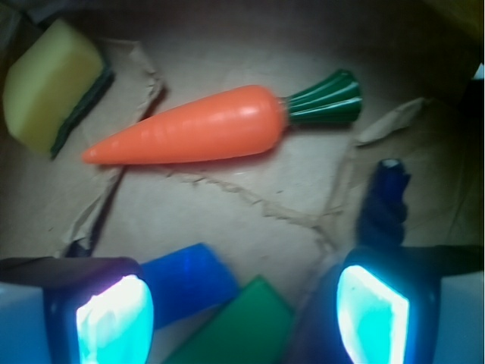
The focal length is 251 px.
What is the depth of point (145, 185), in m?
0.124
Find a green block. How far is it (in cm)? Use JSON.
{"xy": [238, 327], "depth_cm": 9.7}
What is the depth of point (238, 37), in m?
0.122
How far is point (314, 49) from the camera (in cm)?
11.4
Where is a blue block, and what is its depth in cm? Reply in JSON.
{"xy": [185, 279], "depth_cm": 9.9}
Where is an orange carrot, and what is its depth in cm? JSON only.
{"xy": [198, 135], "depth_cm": 10.0}
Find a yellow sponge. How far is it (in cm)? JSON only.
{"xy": [47, 84], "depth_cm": 10.8}
